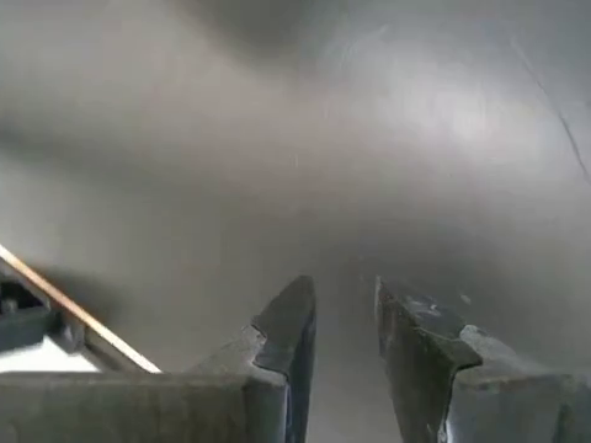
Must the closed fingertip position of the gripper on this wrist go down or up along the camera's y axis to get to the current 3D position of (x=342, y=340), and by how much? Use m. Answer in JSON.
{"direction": "down", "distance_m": 0.040}

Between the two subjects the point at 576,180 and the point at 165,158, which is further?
the point at 165,158

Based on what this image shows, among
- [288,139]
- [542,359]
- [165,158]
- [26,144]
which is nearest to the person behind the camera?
[542,359]

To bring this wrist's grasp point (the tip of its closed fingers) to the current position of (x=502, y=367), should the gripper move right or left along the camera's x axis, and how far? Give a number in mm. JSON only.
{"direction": "right", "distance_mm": 18}

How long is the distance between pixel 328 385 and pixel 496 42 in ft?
0.611

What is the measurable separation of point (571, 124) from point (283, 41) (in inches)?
5.94

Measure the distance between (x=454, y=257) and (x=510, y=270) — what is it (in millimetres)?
24

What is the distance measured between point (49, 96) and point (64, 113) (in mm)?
21

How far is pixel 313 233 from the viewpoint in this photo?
20.9 cm

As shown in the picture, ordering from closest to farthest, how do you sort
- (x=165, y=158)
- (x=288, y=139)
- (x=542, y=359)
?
(x=542, y=359)
(x=288, y=139)
(x=165, y=158)

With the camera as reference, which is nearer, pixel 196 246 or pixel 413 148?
pixel 413 148

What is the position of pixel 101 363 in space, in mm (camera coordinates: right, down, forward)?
(-120, 88, 248)

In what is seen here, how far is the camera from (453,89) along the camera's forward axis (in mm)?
192

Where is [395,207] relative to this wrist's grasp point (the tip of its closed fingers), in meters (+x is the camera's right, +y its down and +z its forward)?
(0.037, -0.026, 0.088)

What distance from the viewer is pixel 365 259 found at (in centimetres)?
19.9

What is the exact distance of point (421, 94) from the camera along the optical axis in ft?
0.645

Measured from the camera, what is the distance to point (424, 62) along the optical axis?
0.197 m

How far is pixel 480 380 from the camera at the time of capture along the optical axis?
0.055m

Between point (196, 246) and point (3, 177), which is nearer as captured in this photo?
point (196, 246)

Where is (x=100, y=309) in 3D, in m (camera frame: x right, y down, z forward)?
(-0.123, 0.055, 0.252)

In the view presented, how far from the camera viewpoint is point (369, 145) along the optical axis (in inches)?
8.00

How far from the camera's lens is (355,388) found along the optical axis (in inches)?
7.69

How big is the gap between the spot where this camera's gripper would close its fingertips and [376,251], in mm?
93

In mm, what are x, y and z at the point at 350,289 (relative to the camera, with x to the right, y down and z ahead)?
(28, 34, 200)

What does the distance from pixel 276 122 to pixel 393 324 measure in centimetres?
16.0

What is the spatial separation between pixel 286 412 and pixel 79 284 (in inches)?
9.55

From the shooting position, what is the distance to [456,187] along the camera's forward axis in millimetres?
188
